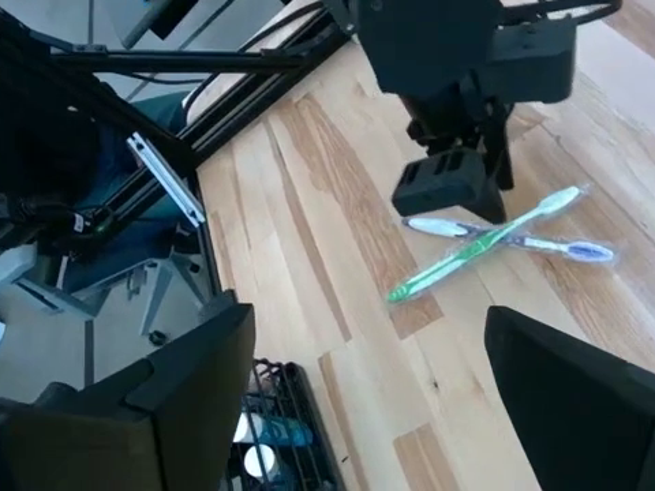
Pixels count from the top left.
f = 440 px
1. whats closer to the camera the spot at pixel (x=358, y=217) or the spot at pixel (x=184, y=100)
The spot at pixel (x=358, y=217)
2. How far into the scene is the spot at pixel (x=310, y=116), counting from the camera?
58.7 cm
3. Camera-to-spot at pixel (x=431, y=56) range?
20.5 cm
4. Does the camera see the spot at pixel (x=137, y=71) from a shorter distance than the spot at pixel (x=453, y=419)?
No
